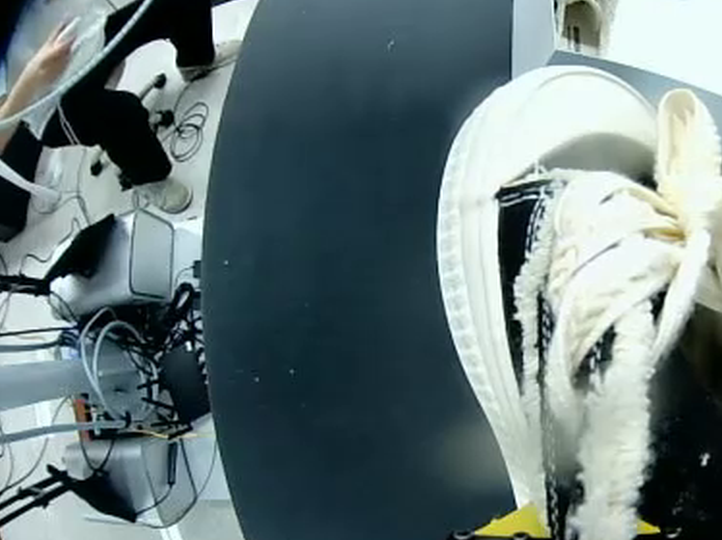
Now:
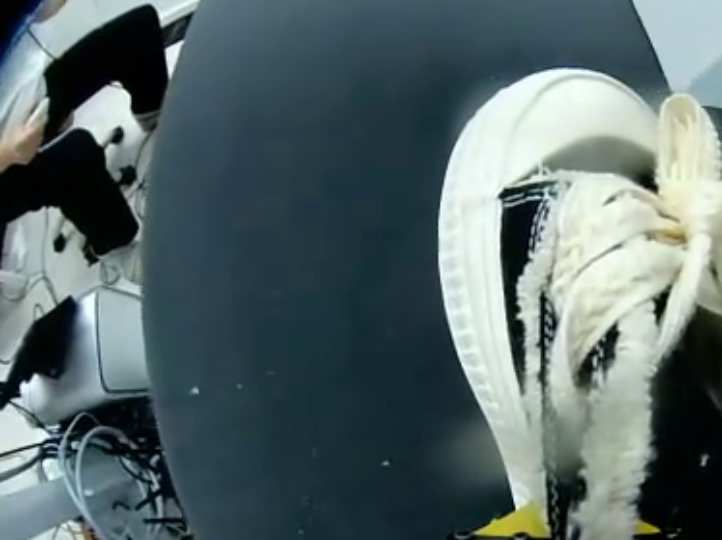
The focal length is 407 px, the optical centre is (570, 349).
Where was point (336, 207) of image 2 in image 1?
[308, 185]
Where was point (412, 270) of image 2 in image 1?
[336, 218]
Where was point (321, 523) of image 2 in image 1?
[270, 333]
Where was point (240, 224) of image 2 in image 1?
[262, 187]
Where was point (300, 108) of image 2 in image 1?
[297, 130]
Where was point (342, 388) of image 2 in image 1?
[295, 268]
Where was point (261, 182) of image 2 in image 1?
[274, 167]
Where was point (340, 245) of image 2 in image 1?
[307, 203]
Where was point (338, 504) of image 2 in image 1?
[280, 324]
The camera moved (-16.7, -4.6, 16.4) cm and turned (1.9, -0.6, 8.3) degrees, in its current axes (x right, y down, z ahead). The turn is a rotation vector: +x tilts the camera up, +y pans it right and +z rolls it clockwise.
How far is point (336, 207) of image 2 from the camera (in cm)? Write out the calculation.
Same point in image 1: (308, 185)
Lens distortion: too large to triangulate
Depth ≈ 16.5 cm
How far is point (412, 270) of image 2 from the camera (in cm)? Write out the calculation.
Same point in image 1: (336, 218)
Lens distortion: too large to triangulate
Depth ≈ 17.7 cm
